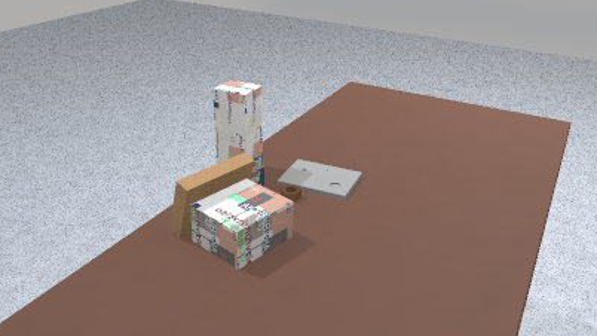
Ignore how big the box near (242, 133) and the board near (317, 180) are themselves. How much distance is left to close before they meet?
About 2.0in.
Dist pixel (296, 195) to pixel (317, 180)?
About 2.9in.
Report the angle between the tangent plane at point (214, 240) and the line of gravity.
About 0°.
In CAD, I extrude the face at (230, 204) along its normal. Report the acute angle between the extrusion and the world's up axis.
About 0°.
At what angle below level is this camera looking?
About 28°.
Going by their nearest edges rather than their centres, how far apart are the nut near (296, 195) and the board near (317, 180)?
About 0.6in.
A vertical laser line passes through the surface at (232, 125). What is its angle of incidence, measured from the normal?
About 90°.
